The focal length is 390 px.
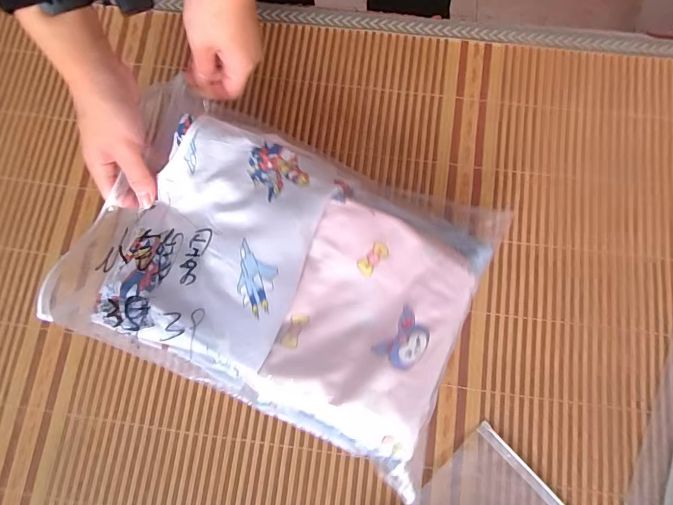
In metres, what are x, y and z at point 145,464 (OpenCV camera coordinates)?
(-0.184, 0.204, 0.360)

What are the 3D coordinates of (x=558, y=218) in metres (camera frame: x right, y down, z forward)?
(0.239, -0.037, 0.423)

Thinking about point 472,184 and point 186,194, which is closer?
point 186,194

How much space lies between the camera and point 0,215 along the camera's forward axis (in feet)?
1.374

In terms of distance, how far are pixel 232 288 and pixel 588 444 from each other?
14.36 inches

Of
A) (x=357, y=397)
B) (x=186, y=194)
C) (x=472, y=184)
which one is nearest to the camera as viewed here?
(x=357, y=397)

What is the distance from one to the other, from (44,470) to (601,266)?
0.596 meters

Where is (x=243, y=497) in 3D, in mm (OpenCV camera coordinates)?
(-88, 231, 355)

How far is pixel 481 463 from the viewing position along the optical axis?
36.5cm

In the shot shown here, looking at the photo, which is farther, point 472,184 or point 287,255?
point 472,184

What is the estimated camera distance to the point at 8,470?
0.360 metres

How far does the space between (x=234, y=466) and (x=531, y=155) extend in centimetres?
45.0

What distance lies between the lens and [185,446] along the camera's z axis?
365mm

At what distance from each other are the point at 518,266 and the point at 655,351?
154 millimetres

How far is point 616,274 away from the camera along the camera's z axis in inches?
16.23

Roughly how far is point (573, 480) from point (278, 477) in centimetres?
27.7

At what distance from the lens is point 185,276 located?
0.321 m

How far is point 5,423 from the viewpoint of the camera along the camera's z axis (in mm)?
371

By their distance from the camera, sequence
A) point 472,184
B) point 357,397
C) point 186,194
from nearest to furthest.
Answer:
point 357,397 < point 186,194 < point 472,184

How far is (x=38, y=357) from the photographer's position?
384mm

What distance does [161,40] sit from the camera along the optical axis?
1.524ft

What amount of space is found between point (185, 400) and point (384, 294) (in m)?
0.223
